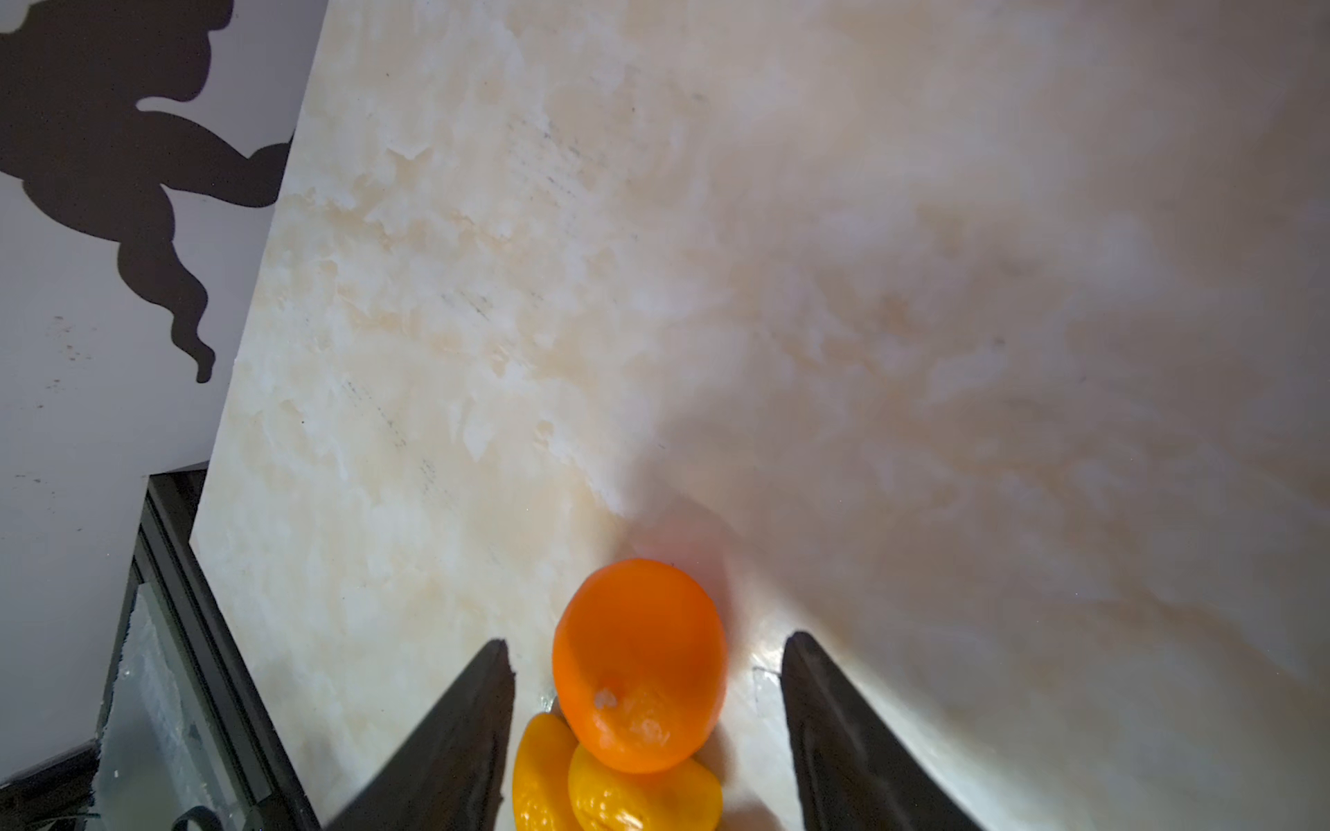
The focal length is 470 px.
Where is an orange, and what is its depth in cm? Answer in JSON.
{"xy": [639, 636], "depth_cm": 10.0}
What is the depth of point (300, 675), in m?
0.228
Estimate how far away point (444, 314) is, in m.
0.170
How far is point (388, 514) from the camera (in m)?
0.190
